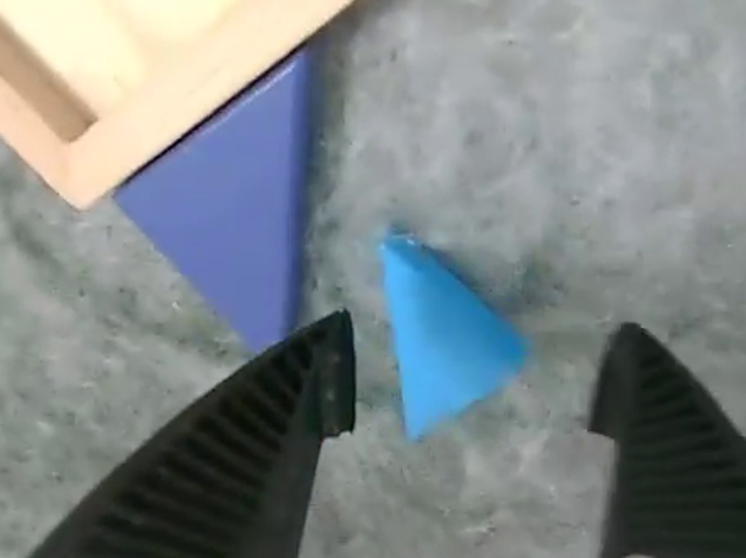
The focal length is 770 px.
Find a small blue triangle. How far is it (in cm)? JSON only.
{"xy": [459, 350], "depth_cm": 14.0}
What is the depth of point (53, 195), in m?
0.151
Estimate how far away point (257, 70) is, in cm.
12.3
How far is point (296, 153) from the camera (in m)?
0.133
